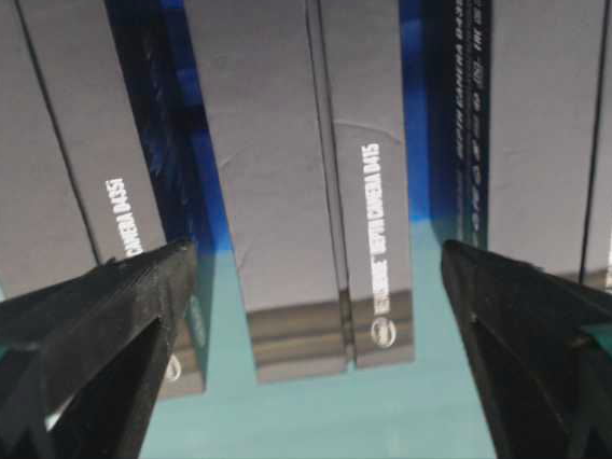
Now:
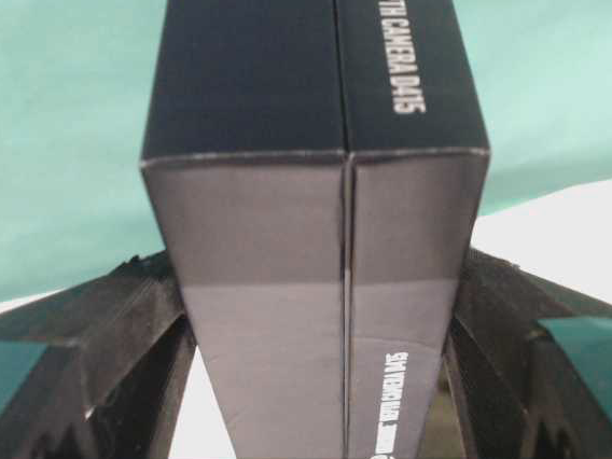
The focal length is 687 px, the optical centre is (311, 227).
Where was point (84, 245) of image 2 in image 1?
out of view
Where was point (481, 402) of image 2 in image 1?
on the gripper
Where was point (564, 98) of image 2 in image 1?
out of view
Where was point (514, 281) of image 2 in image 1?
on the gripper
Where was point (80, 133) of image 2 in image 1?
out of view
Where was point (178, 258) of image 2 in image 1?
moved
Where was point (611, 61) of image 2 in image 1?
out of view
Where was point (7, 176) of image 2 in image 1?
out of view
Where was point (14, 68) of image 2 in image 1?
out of view
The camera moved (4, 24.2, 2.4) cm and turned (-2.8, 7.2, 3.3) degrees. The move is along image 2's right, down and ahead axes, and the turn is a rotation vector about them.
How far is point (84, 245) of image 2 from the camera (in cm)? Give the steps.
Match in image 1: out of view, so can't triangulate
Depth: about 46.4 cm
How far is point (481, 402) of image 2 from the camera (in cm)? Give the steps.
Match in image 1: it moves with the camera, so can't triangulate
Depth: about 13.4 cm
